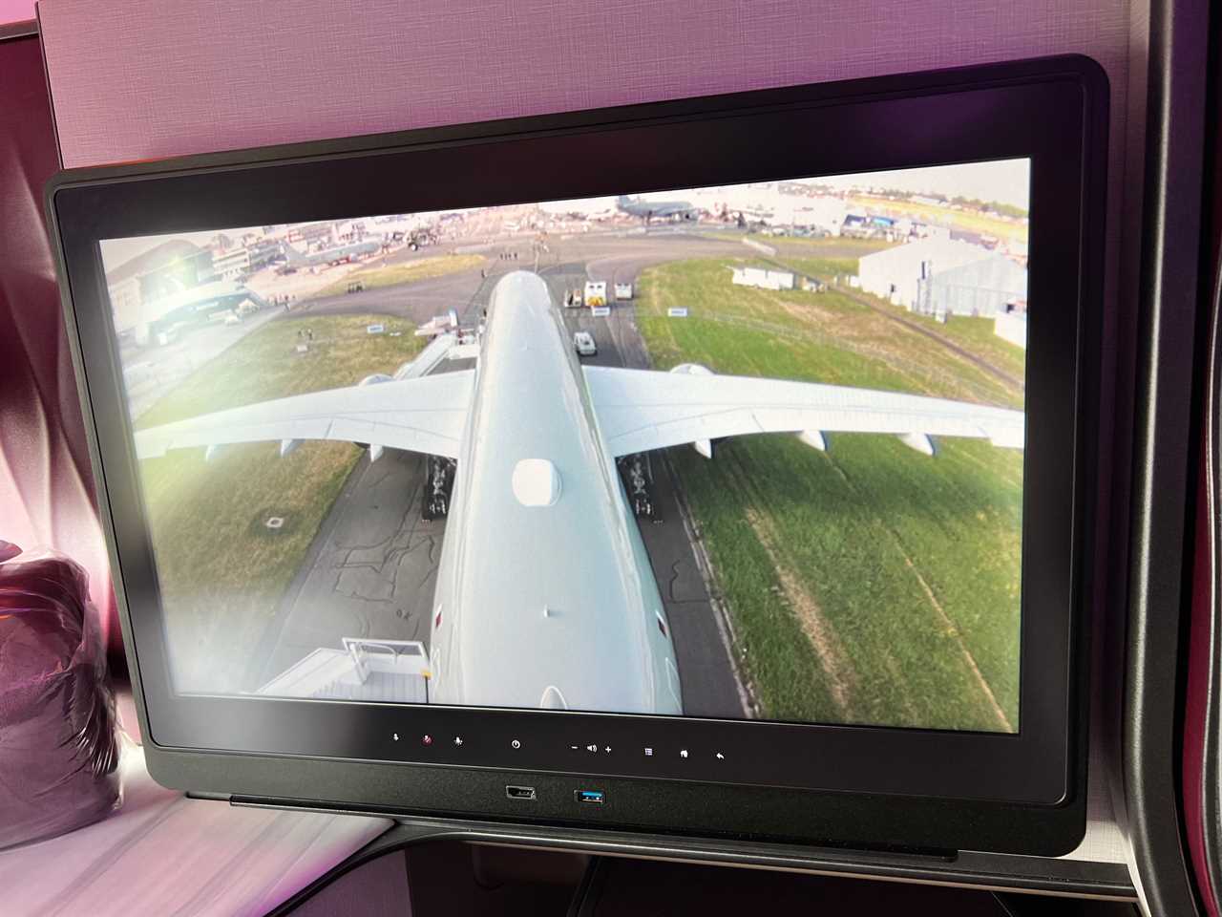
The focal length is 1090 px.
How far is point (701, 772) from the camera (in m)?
0.599
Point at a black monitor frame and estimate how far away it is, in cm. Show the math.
Pixel: (758, 754)
Opposite edges: (98, 475), (1095, 467)
Size in the image = sqrt((1095 - 98)^2 + (475 - 467)^2) = 997 px
Actual size: about 53.3 cm
Distance from the camera = focal length * actual size / size in the image = 1090 * 53.3 / 997 = 58.3 cm
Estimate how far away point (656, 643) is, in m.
0.590
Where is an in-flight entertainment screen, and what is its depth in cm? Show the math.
Pixel: (600, 453)
Opposite edges: (138, 453), (1025, 437)
Size in the image = sqrt((1025 - 138)^2 + (453 - 437)^2) = 887 px
Actual size: about 47.7 cm
Distance from the camera = focal length * actual size / size in the image = 1090 * 47.7 / 887 = 58.6 cm
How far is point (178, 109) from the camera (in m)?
0.690
